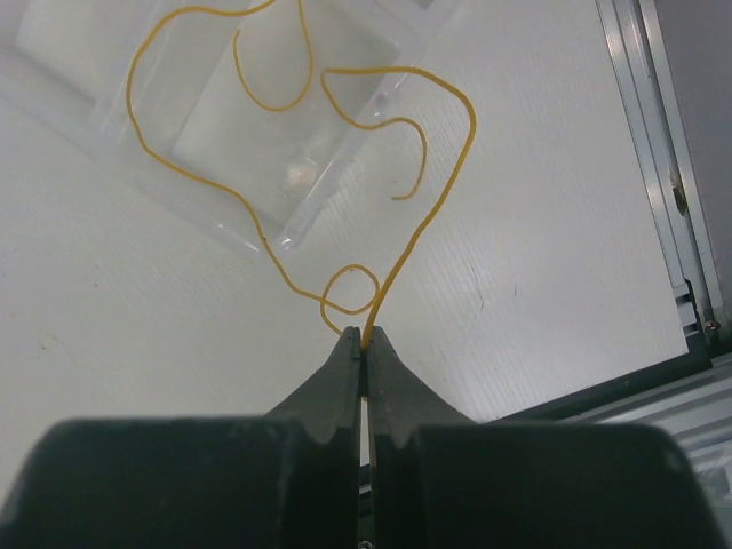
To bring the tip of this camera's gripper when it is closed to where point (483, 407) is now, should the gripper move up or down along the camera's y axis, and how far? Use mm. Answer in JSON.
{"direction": "down", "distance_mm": 95}

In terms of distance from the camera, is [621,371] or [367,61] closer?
[367,61]

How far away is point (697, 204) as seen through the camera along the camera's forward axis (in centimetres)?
32.1

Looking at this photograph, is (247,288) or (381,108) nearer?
(381,108)

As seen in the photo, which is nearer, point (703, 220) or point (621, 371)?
point (703, 220)

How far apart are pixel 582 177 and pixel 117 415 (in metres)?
0.448

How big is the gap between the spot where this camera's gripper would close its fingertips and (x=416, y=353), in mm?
235

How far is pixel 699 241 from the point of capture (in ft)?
1.090

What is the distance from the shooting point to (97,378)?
400mm

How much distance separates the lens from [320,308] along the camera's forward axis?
0.364 meters

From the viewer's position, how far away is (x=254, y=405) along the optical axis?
15.86 inches

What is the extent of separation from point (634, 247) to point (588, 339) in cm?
8.1

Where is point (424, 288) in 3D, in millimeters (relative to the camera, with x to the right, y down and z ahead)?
(45, 6, 354)

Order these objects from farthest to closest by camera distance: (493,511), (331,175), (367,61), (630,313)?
(630,313), (331,175), (367,61), (493,511)

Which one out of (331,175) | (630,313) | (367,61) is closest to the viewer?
(367,61)

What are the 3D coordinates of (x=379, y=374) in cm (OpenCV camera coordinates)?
(0.3, 2.1, 10.1)

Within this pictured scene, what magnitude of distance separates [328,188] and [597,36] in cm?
20.2

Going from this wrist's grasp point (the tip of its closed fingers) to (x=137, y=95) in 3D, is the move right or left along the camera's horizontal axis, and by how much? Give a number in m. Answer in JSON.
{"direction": "left", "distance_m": 0.123}

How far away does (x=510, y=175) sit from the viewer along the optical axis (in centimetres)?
31.9

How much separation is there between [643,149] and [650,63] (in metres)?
0.055

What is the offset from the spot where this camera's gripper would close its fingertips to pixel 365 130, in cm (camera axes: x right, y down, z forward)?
(0.0, -12.2, 16.1)

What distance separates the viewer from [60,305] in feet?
1.227

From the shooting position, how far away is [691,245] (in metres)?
0.334

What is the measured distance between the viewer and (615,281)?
0.344 meters

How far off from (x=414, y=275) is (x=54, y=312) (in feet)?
1.006

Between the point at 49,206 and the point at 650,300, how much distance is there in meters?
0.474

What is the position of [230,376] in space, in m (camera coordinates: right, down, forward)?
(-0.121, 0.085, 0.392)
